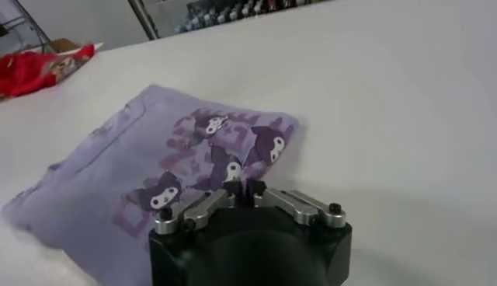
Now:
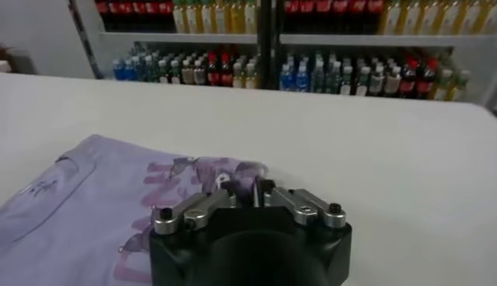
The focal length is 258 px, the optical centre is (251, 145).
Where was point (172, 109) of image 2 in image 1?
[279, 34]
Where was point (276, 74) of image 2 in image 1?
out of view
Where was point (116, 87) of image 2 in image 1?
[210, 33]
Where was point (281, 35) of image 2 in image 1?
out of view
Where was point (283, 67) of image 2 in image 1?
out of view
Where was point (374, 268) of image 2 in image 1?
out of view
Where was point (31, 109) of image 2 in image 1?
[146, 70]
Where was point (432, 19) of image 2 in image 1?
out of view
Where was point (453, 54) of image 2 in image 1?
out of view
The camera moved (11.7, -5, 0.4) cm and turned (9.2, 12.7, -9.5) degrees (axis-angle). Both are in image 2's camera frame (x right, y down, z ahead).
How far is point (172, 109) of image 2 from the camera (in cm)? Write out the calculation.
Same point in image 1: (279, 34)
Lens distortion: small
Without the rotation = (279, 34) rotated by (-9.2, -12.7, 9.5) degrees = (235, 82)
Shift in x = 235 − 172 = 63 px
Pixels from centre = 235 − 251 = -16 px
Depth = (focal length × move right − pixels from centre × move ahead) / shift = (258 × 11.7 − (-16) × 0.4) / 63 = (3018.6 − (-6.4)) / 63 = 3025 / 63 = 48.0 cm
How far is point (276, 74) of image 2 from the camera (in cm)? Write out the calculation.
Same point in image 1: out of view, so can't triangulate
Depth by eye ≈ 132.9 cm
